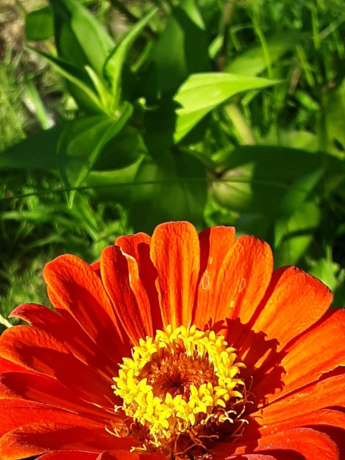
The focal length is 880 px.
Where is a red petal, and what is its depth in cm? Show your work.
Location: (68, 336)
Opposite edges: (23, 304), (117, 372)
Apparent size = sqrt((117 - 23)^2 + (372 - 304)^2) = 116 px
Physical size ≈ 2.2 cm
Depth = focal length * physical size / apparent size = 880 * 2.2 / 116 = 16.7 cm
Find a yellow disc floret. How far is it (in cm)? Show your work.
Location: (179, 382)
Opposite edges: (123, 400), (241, 363)
Apparent size = sqrt((241 - 123)^2 + (400 - 363)^2) = 124 px
Physical size ≈ 2.4 cm
Depth = focal length * physical size / apparent size = 880 * 2.4 / 124 = 17.0 cm
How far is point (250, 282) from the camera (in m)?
0.169
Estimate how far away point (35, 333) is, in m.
0.163
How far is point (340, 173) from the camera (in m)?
0.231
